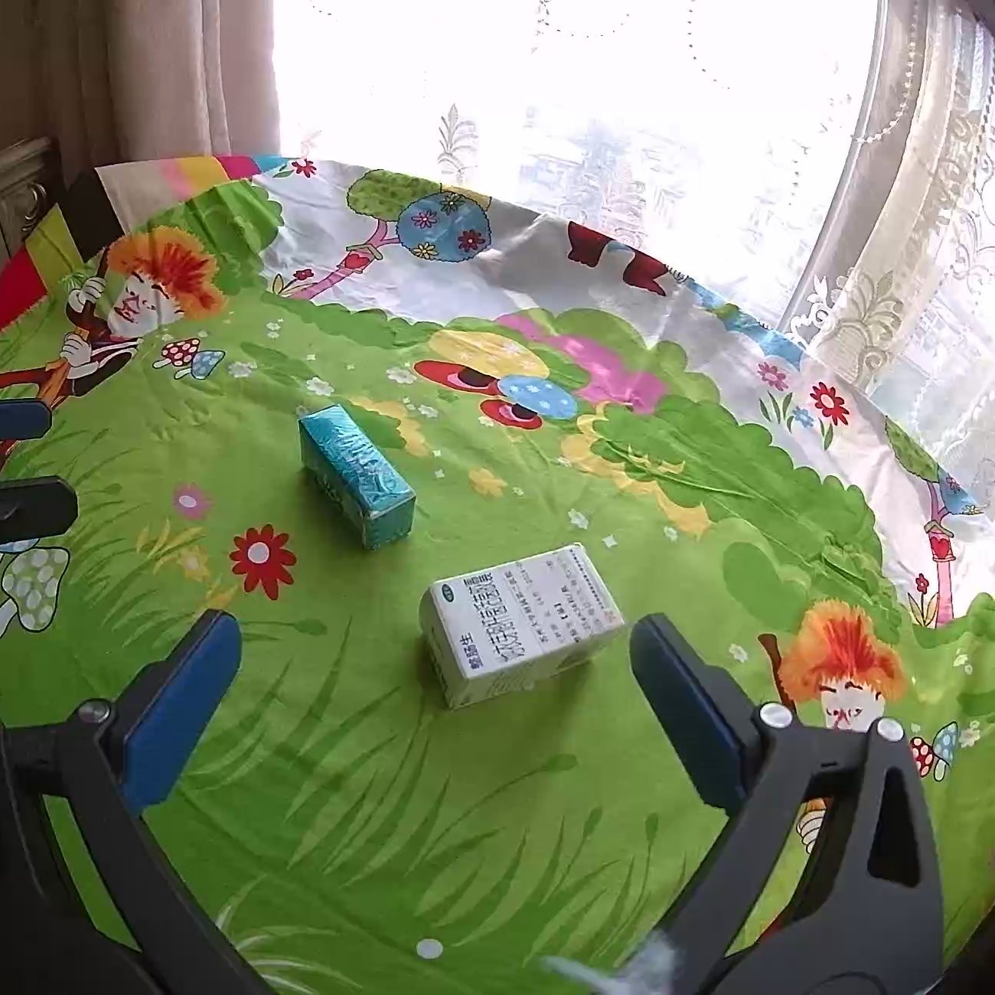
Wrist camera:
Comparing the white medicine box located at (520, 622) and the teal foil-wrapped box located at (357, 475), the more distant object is the teal foil-wrapped box.
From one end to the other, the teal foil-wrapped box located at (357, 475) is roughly 7.7 centimetres.
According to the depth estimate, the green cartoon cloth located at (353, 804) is 14.6 centimetres from the camera.
